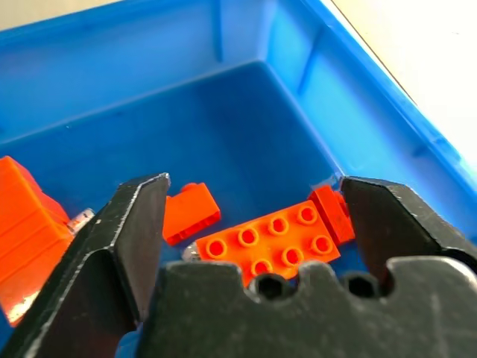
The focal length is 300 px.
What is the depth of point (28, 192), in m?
0.126
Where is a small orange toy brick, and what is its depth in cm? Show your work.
Position in the image: (192, 210)
Edge pixels: (176, 195), (196, 232)
Apparent size = sqrt((196 - 176)^2 + (232 - 195)^2) = 42 px
Real size ≈ 2.0 cm
Distance = focal length * real size / apparent size = 300 * 2.0 / 42 = 14.3 cm
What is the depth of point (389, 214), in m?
0.072
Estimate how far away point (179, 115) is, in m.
0.185
